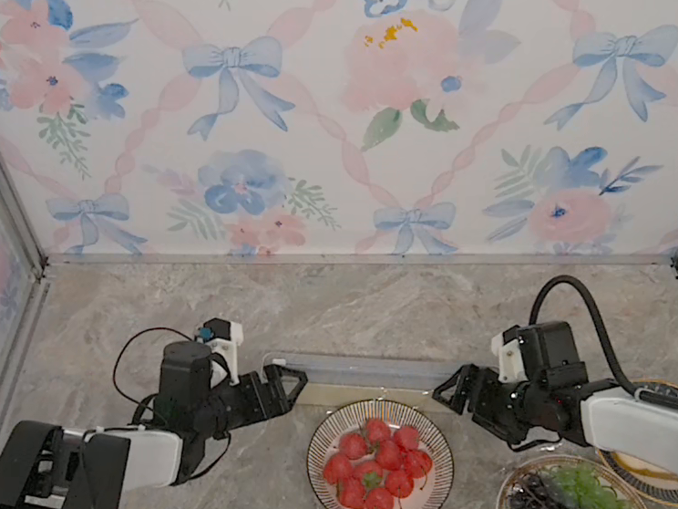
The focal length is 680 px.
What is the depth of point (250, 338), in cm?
112.7
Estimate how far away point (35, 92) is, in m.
1.012
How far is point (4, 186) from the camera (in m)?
1.116
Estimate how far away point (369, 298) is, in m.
1.182
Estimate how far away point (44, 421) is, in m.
1.031
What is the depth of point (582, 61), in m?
0.982
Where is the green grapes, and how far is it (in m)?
(586, 486), 0.915 m
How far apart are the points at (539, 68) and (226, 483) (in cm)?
75.2
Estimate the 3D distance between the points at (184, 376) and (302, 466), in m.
0.247
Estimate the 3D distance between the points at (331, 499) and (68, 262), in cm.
68.2
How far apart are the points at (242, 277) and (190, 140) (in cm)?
25.8
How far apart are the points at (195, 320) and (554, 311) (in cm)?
61.5
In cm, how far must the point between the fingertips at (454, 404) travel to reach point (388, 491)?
16.5
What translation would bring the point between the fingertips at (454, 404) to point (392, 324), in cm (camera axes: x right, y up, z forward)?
-7.3, 11.8, 16.0
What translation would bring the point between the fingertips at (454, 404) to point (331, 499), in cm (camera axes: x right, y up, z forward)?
-18.0, -12.1, -6.8
